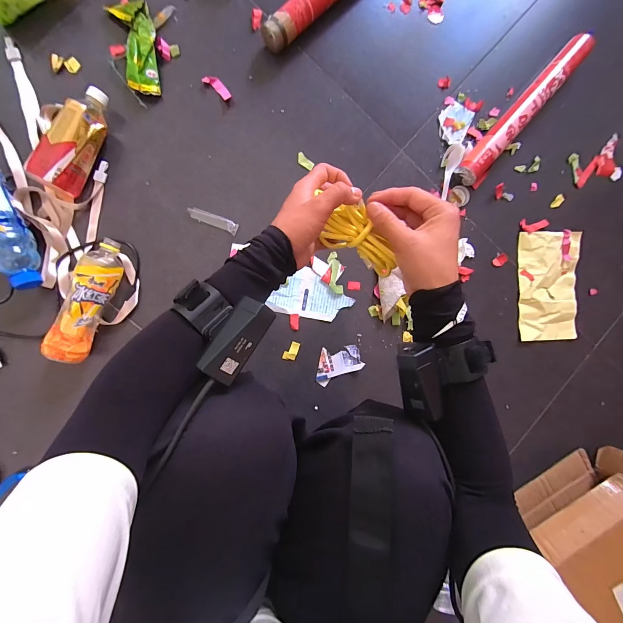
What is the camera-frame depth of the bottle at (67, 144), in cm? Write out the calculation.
Edge pixels: (100, 90), (47, 188)
True size across the view ≈ 18.8 cm
Size in the image = √((100 − 47)² + (188 − 90)²) = 111 px
Focal length ≈ 310 px
Depth = focal length × true size / size in the image = 310 × 18.8 / 111 = 52.5 cm
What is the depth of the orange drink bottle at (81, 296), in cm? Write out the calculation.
Edge pixels: (113, 241), (59, 362)
True size across the view ≈ 22.7 cm
Size in the image = √((113 − 59)² + (362 − 241)²) = 133 px
Depth = focal length × true size / size in the image = 310 × 22.7 / 133 = 52.9 cm
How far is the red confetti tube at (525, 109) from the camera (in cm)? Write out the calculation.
Edge pixels: (590, 33), (462, 184)
True size across the view ≈ 38.7 cm
Size in the image = √((590 − 462)² + (184 − 33)²) = 198 px
Depth = focal length × true size / size in the image = 310 × 38.7 / 198 = 60.6 cm
